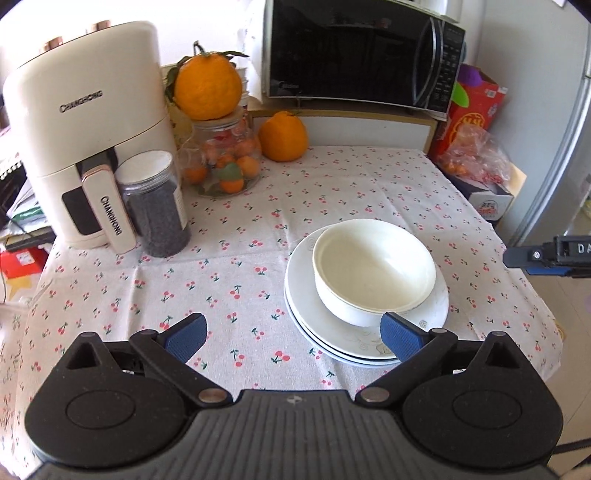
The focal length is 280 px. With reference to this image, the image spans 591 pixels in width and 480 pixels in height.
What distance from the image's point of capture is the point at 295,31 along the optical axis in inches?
14.77

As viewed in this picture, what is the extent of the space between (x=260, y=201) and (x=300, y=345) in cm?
23.5

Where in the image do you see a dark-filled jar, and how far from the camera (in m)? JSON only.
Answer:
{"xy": [155, 207], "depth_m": 0.284}

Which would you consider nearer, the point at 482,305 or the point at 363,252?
the point at 363,252

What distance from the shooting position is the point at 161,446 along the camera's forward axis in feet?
0.13

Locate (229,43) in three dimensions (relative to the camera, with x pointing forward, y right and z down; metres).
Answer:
(0.600, -0.180, -0.587)

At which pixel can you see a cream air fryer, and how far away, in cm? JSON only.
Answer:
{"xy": [85, 137], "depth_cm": 22.9}

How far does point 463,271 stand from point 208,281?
0.36m

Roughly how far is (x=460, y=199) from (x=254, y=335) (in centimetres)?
48.1

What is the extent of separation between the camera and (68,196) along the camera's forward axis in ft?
0.84

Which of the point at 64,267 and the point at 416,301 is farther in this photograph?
the point at 64,267

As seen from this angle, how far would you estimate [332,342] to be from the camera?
0.745 feet

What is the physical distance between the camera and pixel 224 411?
0.05 m

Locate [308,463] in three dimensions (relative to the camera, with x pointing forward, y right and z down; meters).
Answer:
(0.039, 0.003, 0.039)

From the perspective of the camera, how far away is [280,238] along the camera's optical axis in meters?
0.37

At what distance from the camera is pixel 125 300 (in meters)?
0.28

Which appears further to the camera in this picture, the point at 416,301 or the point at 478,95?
the point at 478,95

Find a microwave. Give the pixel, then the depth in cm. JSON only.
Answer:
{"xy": [362, 55], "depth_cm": 43.1}

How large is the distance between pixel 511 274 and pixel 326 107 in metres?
0.51

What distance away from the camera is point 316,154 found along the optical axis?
0.55m
